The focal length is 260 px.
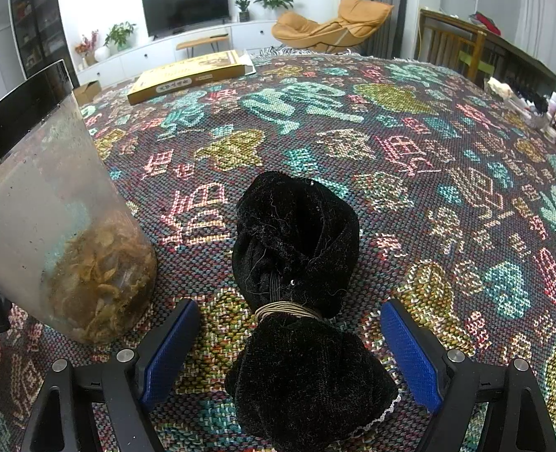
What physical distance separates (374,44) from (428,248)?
89.28 inches

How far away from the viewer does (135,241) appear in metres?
0.114

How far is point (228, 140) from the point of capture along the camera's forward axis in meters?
0.206

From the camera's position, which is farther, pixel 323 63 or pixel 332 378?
pixel 323 63

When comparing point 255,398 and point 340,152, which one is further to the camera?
point 340,152

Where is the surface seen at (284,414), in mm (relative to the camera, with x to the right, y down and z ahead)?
(1, 54, 59)

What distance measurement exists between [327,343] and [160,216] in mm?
132

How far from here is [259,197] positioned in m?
0.100

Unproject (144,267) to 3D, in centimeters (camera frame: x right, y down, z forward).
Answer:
(-6.9, 2.1, 11.9)

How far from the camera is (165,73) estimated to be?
32.3 centimetres

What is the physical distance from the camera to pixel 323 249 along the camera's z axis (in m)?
0.096

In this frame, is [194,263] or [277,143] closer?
[194,263]

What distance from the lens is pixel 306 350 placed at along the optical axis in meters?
0.070

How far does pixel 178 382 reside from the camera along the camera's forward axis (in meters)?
0.092

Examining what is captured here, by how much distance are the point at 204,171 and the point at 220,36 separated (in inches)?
92.16

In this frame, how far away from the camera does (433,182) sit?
164 mm

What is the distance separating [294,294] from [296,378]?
0.102 feet
